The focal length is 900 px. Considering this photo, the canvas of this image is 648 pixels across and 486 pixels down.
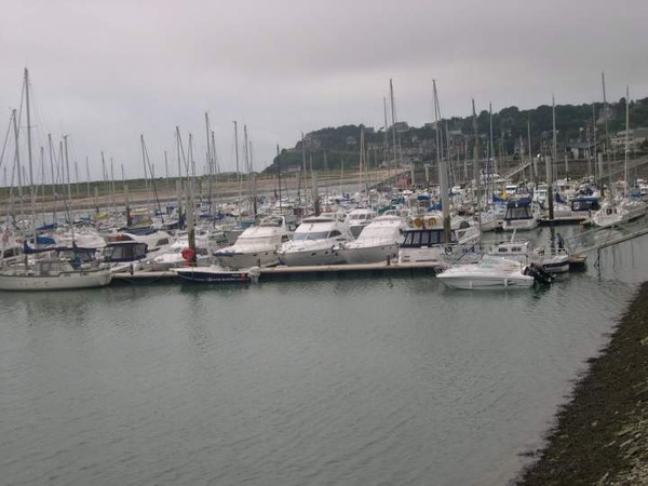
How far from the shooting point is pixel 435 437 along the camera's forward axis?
67.0 feet

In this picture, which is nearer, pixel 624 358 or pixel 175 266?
pixel 624 358

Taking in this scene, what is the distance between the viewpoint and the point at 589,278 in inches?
1623

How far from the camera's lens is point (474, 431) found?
2067cm

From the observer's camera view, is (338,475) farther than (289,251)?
No

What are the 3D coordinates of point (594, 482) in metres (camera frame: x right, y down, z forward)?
(4.59, 4.06, 15.24)

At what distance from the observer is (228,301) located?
4231cm

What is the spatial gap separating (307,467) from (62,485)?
515 centimetres

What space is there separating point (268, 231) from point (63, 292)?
40.6 ft

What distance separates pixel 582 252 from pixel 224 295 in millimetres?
17880

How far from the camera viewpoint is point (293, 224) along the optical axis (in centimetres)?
7344

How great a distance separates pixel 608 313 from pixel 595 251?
55.7 ft

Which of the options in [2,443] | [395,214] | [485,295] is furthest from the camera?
[395,214]

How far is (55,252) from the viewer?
179 ft

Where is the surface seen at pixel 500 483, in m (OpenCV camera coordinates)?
(3.42, 4.65, 17.41)

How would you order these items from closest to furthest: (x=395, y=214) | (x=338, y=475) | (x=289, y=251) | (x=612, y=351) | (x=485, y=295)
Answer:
1. (x=338, y=475)
2. (x=612, y=351)
3. (x=485, y=295)
4. (x=289, y=251)
5. (x=395, y=214)

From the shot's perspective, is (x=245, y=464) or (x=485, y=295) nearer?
(x=245, y=464)

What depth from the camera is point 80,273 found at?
47.9 metres

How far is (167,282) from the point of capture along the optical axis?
1933 inches

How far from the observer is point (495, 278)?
3944 centimetres

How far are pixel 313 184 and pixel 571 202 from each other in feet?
73.4

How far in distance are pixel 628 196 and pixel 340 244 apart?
32518mm

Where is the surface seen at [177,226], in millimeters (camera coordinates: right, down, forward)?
(-12336, -1411, 75750)
